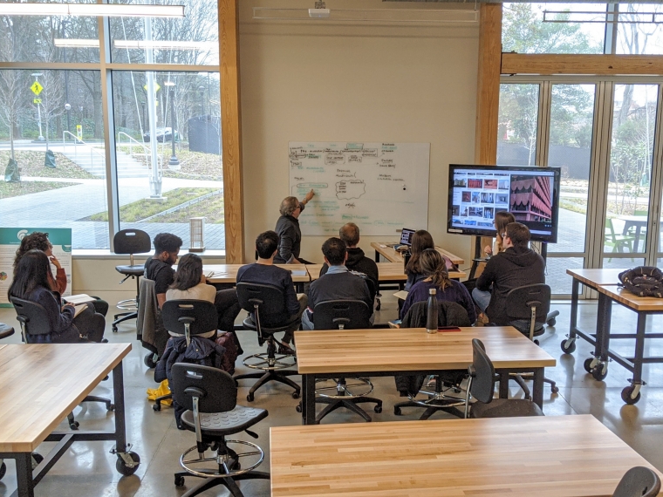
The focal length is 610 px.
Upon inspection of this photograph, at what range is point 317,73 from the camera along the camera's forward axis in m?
7.46

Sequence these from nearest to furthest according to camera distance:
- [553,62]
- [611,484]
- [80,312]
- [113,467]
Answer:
[611,484]
[113,467]
[80,312]
[553,62]

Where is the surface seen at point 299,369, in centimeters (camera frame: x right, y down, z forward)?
(-17, 63, 321)

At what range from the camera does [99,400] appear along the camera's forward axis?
14.7 feet

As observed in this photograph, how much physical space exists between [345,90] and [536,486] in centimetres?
605

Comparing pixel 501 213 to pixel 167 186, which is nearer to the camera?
pixel 501 213

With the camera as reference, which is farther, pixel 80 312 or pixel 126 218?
pixel 126 218

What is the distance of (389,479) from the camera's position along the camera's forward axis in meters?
2.19

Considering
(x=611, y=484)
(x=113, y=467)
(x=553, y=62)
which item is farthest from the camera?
(x=553, y=62)

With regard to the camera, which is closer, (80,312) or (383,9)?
(80,312)

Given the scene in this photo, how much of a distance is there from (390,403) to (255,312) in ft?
4.04

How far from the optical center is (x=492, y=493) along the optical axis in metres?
2.10

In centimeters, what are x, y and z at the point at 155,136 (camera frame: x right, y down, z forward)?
(-218, -139, 769)

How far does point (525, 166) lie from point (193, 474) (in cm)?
450

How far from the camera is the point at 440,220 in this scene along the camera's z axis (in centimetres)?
777

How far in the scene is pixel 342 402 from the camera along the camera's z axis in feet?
14.2

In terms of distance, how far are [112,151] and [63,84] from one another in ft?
3.19

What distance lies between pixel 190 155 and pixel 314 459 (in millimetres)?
6012

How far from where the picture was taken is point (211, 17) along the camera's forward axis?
294 inches

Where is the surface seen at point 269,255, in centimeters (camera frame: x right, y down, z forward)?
(-47, 5, 473)

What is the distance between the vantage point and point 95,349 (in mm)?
3546

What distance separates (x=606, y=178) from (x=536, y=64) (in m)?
1.68

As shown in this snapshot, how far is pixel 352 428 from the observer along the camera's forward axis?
8.57ft
